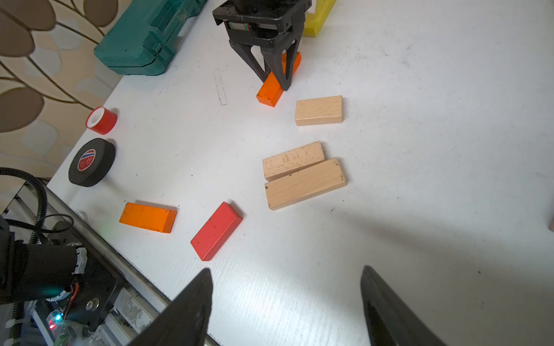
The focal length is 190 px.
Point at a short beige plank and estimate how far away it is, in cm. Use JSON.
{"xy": [318, 179], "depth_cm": 21.9}
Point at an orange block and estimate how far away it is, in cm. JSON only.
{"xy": [143, 216], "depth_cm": 28.6}
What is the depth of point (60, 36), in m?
0.44
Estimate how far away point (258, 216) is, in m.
0.24
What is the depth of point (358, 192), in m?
0.21
